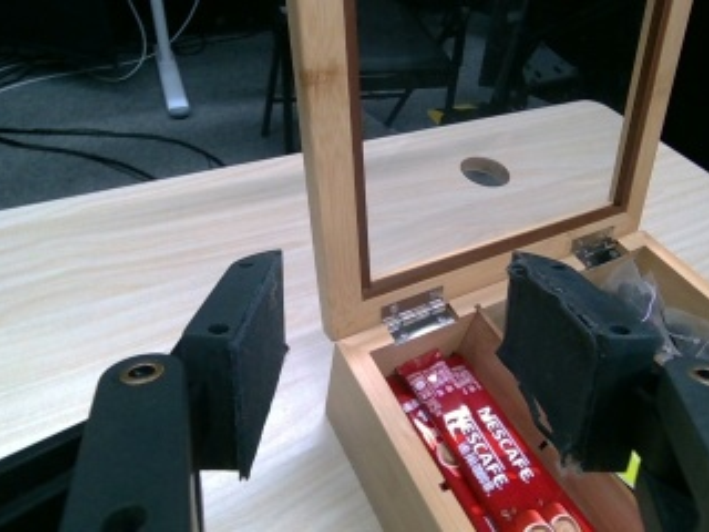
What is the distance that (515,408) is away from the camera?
246 millimetres

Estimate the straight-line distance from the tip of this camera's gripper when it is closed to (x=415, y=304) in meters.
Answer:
0.138

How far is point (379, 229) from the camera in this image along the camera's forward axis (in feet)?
0.747

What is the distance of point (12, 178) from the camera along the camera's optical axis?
1308 millimetres

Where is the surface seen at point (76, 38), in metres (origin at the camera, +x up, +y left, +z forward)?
(0.721, 0.882, 1.519)

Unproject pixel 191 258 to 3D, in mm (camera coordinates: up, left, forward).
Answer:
(6, 120, 356)

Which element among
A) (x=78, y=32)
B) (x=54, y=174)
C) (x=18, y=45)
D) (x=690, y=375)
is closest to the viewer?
(x=690, y=375)

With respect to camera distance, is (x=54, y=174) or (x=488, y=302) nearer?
(x=488, y=302)

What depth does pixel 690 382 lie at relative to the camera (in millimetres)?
65

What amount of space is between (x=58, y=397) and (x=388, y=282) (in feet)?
0.658

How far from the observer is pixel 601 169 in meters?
0.294

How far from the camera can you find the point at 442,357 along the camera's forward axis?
25.8 cm

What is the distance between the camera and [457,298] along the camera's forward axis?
0.260 meters

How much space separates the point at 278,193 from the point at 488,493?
0.960 feet

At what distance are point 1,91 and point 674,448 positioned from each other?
2.046 m

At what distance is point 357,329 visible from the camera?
0.238 meters

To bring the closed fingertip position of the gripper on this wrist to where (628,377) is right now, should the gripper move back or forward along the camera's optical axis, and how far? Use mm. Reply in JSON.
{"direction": "back", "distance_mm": 40}

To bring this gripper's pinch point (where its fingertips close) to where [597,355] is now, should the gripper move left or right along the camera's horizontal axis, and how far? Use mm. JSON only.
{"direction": "right", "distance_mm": 27}

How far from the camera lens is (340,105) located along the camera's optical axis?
189 millimetres

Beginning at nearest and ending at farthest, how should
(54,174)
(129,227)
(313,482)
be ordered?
(313,482) → (129,227) → (54,174)

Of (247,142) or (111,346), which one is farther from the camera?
(247,142)

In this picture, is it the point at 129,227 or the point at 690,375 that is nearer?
the point at 690,375

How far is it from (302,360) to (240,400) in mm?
237

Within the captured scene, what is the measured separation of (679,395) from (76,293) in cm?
34.8

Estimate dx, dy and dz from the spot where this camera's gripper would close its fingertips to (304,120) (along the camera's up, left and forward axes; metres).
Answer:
(0.065, 0.030, 0.076)

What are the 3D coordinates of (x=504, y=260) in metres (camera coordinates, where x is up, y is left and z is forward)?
(0.003, -0.084, 0.269)

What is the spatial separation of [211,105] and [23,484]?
1.785 metres
